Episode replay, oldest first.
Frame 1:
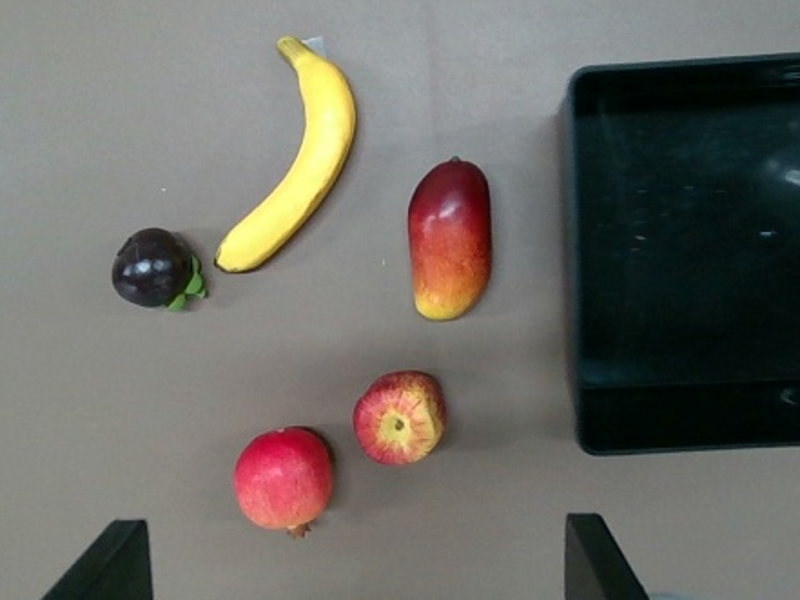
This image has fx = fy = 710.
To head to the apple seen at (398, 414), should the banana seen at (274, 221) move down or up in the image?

down

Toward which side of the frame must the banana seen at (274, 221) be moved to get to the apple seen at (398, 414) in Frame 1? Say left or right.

right

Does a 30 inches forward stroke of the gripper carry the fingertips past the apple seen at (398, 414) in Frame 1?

Yes

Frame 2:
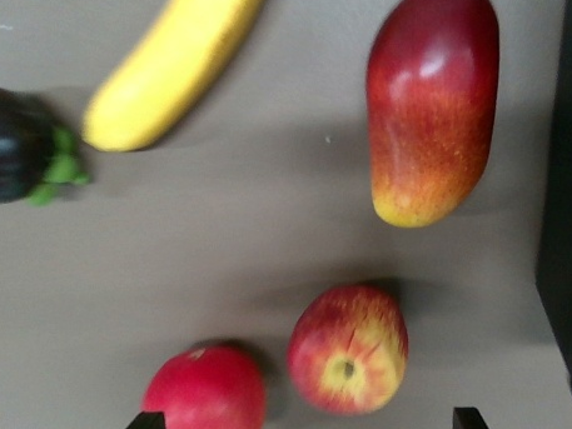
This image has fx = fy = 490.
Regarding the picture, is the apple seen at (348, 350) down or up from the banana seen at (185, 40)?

down

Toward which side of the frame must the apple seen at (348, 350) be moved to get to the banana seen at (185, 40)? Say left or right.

left

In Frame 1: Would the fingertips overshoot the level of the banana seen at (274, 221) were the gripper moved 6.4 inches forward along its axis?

No

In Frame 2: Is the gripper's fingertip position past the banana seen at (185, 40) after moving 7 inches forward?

Yes

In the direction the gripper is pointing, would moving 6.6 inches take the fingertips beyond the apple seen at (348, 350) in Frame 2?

Yes

